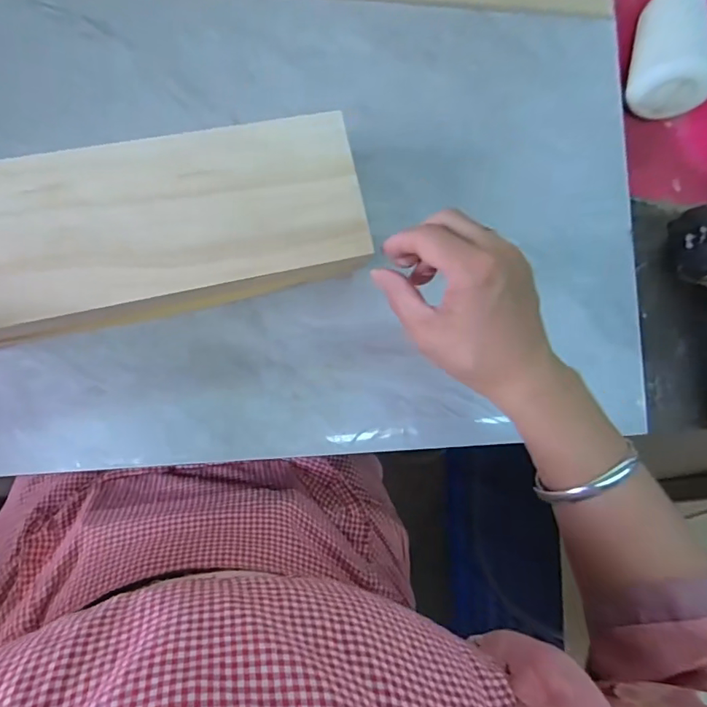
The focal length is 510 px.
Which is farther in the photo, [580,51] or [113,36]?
[580,51]

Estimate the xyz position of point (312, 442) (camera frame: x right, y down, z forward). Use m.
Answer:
(-0.033, 0.069, 0.392)

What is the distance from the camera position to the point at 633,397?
0.458m

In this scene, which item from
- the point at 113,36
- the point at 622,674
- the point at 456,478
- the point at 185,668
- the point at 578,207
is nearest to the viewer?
the point at 185,668

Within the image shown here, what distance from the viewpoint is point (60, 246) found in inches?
11.82

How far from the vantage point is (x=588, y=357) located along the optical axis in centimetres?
44.8

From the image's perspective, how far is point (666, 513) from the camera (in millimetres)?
313

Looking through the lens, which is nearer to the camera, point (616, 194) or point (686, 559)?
point (686, 559)

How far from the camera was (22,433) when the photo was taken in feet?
1.123

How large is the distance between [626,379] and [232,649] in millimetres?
401

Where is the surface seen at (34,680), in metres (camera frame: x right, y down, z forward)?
(-0.115, 0.118, 0.171)

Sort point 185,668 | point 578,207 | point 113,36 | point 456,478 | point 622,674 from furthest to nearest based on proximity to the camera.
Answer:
point 456,478 → point 578,207 → point 113,36 → point 622,674 → point 185,668

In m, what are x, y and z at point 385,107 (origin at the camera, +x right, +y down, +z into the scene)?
(0.024, -0.201, 0.425)

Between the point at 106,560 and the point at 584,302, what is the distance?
1.402ft

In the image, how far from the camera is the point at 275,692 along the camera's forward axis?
0.167 meters

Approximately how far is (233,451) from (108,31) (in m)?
0.337

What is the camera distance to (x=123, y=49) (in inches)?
15.15

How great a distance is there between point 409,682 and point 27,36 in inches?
19.27

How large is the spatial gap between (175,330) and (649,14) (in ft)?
1.623

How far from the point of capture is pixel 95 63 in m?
0.382

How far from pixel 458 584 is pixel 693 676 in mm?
831

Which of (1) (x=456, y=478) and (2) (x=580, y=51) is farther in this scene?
(1) (x=456, y=478)

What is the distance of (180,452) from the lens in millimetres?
367
